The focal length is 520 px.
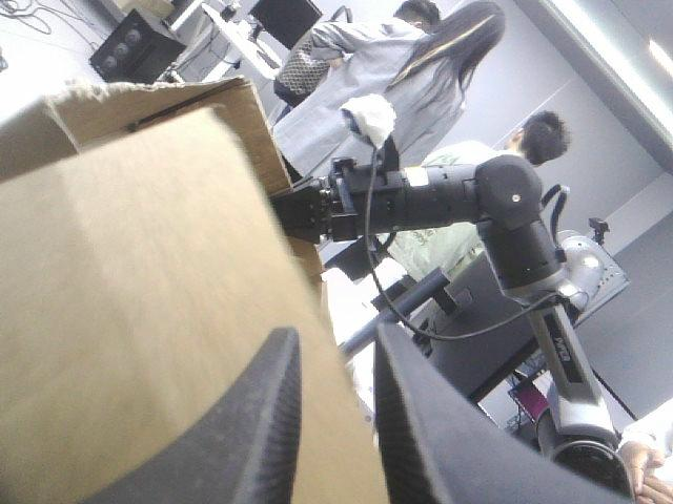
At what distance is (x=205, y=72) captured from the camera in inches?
151.20

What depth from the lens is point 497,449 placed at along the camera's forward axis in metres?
0.069

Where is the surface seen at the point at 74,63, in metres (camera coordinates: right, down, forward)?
(-1.628, -1.029, 3.319)

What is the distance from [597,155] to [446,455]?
4864mm

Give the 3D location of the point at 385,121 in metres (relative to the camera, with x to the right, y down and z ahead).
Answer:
(0.042, -0.083, 0.410)

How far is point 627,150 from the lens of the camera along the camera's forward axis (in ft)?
14.231

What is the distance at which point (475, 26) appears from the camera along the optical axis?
180.2 cm

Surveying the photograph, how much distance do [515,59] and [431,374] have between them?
14.882ft

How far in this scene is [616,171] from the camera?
4.394 meters

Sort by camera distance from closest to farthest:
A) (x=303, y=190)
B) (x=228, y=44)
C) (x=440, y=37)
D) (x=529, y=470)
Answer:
(x=529, y=470), (x=303, y=190), (x=440, y=37), (x=228, y=44)

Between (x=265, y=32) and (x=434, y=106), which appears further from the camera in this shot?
(x=265, y=32)

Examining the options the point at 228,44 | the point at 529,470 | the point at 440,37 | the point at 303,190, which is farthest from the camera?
the point at 228,44

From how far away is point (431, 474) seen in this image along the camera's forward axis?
0.208 feet

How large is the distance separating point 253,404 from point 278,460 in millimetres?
10

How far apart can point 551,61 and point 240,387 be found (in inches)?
182.02

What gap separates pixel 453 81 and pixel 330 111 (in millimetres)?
470

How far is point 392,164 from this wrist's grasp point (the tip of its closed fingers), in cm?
33.3

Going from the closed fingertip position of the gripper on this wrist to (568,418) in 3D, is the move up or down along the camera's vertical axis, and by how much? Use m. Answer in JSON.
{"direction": "down", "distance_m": 0.130}

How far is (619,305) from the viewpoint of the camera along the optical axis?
4.707 meters

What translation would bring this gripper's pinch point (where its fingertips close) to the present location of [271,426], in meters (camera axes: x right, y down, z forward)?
(-0.011, -0.001, -0.040)

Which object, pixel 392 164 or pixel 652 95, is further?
pixel 652 95

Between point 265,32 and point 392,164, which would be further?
point 265,32

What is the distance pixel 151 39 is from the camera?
351.0 centimetres

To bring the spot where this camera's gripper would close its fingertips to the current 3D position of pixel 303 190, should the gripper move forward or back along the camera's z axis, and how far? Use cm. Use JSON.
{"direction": "forward", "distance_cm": 30.2}

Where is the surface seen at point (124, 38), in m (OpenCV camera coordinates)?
(-1.393, -1.264, 3.527)

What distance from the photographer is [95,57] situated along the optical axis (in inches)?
140.82

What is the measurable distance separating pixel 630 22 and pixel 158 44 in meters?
3.312
